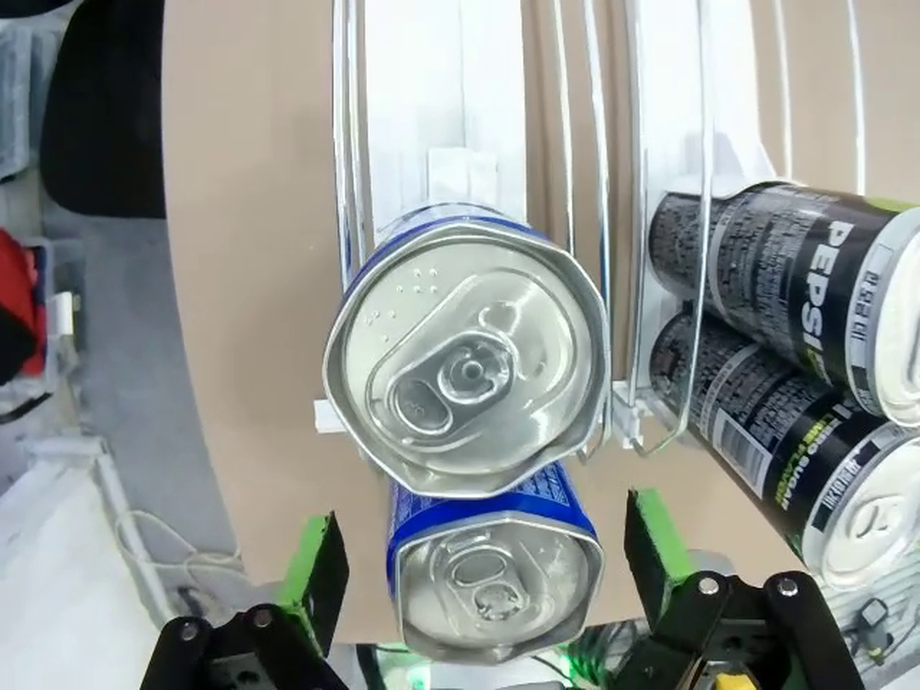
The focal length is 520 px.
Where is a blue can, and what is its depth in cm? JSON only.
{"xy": [467, 358], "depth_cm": 8.7}
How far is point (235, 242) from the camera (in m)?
0.21
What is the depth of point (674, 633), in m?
0.08
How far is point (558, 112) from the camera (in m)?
0.20
